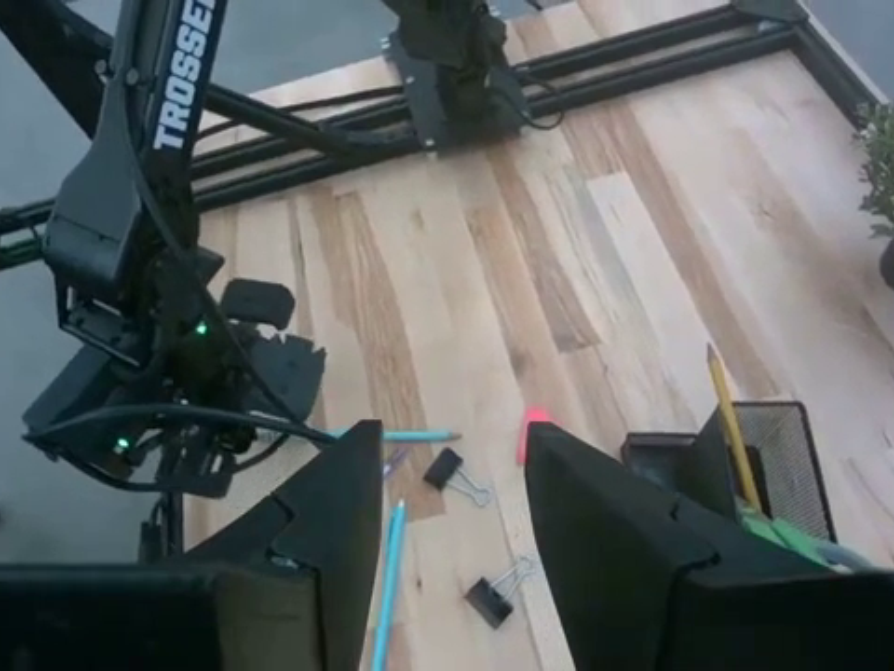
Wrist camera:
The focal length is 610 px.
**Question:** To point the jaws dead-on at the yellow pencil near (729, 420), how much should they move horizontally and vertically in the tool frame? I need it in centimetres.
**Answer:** right by 21.0, down by 13.6

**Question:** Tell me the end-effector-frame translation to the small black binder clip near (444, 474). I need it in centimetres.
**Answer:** right by 2.7, down by 23.1, forward by 34.3

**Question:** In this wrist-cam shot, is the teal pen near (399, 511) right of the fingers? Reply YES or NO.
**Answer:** NO.

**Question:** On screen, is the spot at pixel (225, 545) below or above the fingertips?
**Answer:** Below.

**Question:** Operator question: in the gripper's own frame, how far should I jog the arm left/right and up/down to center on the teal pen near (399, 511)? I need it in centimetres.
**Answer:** left by 1.0, down by 25.9

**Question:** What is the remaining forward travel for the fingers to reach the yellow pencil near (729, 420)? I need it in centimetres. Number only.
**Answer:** 26.1

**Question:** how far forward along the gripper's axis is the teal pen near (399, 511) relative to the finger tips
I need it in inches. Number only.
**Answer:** 12.9

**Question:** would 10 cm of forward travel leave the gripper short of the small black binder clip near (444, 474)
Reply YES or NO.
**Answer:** YES.

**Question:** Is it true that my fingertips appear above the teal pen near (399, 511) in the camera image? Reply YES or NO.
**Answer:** YES.

